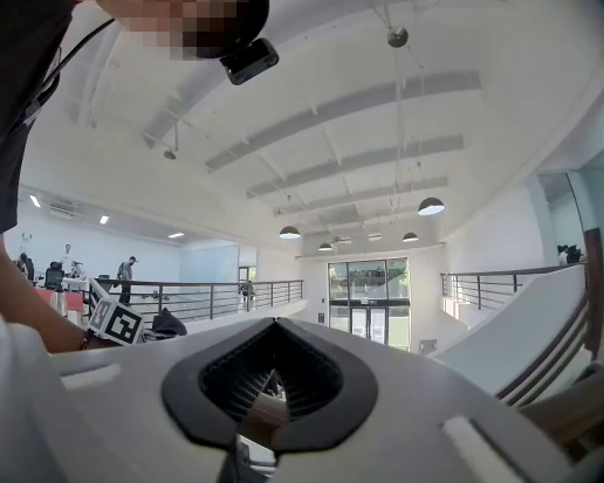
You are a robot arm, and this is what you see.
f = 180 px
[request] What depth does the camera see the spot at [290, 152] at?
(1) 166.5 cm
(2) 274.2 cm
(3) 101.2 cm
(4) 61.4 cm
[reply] (2)
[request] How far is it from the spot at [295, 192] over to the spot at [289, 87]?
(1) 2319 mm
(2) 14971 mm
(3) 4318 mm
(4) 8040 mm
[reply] (1)
